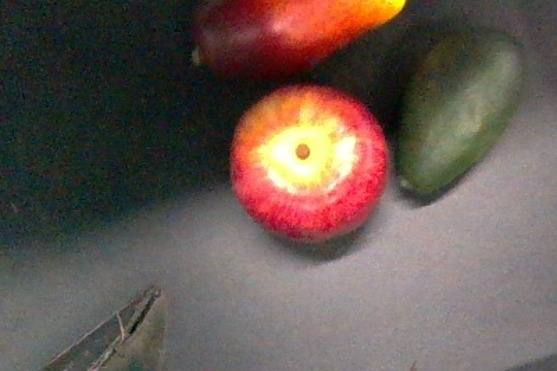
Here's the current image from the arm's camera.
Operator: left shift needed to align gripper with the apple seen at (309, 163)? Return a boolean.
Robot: true
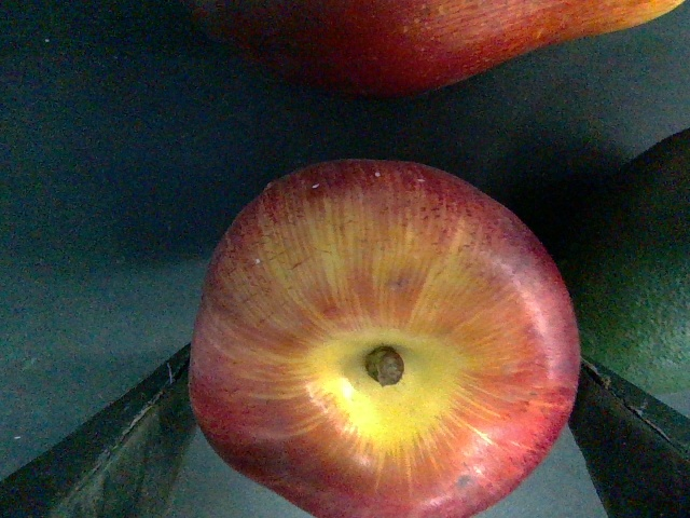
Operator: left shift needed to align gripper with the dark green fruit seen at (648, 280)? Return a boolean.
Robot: false
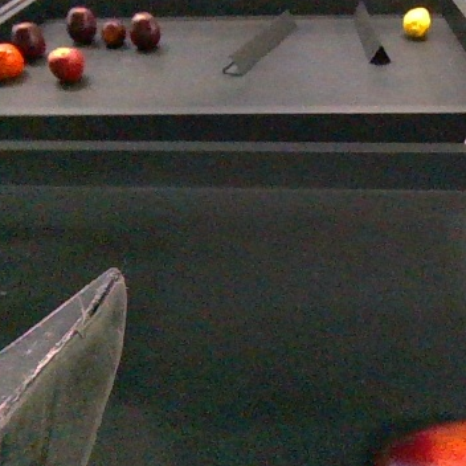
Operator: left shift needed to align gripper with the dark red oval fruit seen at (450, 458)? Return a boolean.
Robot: false
